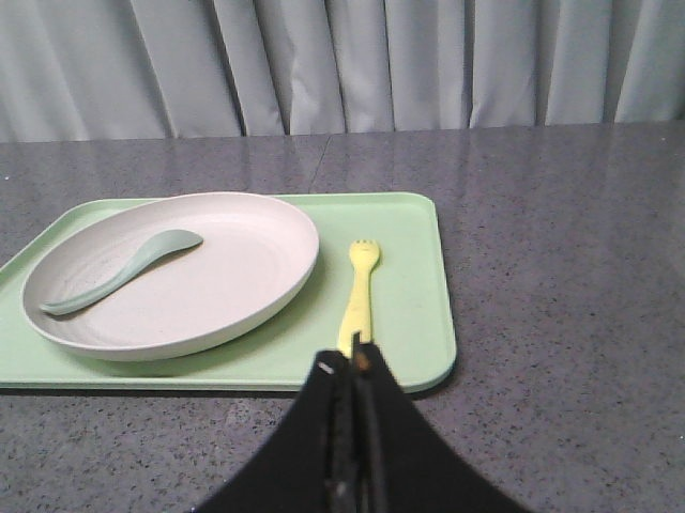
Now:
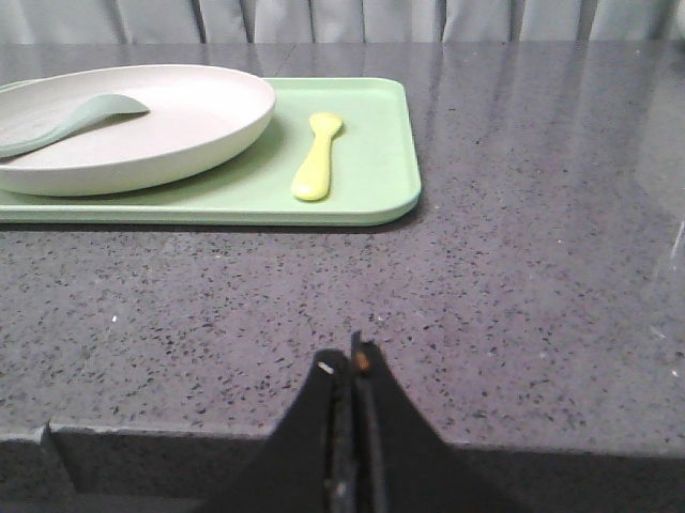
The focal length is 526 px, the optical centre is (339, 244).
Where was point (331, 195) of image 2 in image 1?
hidden
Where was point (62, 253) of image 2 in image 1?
[139, 426]
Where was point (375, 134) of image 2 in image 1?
[409, 263]
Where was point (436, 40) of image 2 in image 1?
[463, 125]
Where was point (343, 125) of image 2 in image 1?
[380, 255]
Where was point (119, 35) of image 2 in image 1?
[165, 128]
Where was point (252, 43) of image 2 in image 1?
[288, 135]
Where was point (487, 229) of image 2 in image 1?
[520, 395]
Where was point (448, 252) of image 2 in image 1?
[485, 427]
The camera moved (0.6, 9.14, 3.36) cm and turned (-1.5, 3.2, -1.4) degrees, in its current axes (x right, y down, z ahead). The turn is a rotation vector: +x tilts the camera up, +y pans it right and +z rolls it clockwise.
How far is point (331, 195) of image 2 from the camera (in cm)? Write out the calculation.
Same point in image 1: hidden, so can't triangulate
Depth by eye ≈ 32.3 cm
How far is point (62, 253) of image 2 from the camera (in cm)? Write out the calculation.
Same point in image 1: (139, 426)
Lens distortion: small
Corrected for the turn = (139, 426) rotated by (1.5, -3.2, 1.4) degrees = (102, 409)
Disparity in y = 409 − 253 = 156 px
Pixels from centre = 409 − 244 = 165 px
Depth = (focal length × move down − pixels from centre × move ahead) ÷ disparity = (526 × 9.14 − 165 × 3.36) ÷ 156 = (4807.64 − 554.4) ÷ 156 = 4253.24 ÷ 156 = 27.3 cm
